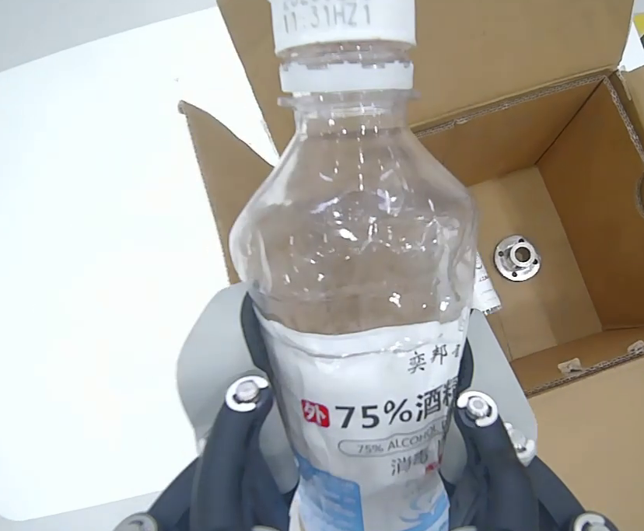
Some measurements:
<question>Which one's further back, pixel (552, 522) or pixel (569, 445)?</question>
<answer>pixel (569, 445)</answer>
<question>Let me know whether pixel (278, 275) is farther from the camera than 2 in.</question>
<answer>yep</answer>
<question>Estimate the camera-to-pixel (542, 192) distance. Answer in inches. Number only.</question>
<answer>17.5</answer>
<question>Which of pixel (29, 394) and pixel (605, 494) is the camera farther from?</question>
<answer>pixel (29, 394)</answer>
